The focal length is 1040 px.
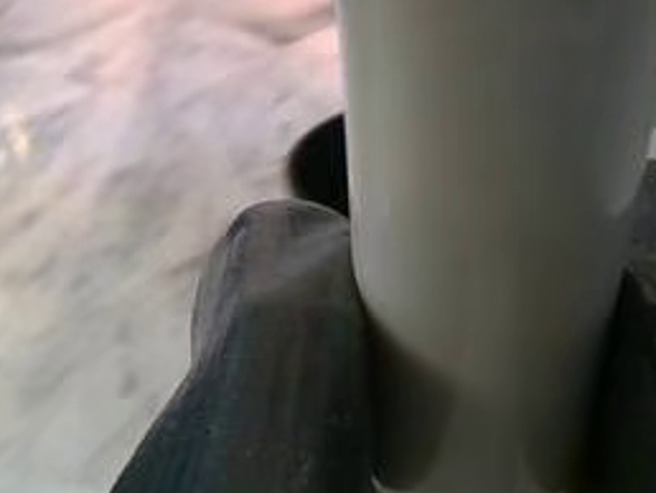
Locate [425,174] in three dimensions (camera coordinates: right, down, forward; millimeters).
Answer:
(6, -5, 68)

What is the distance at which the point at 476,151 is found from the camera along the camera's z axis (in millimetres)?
65

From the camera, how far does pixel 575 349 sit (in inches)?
2.99

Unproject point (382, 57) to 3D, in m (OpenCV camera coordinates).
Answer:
(0.003, -0.012, 0.065)

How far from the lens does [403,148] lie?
0.068 metres

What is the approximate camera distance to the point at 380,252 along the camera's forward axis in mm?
76

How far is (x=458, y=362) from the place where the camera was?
77 millimetres

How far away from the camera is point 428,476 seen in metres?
0.086

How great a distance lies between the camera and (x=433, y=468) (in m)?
0.085

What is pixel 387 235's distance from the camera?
7.4cm

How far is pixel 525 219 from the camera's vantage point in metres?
0.067
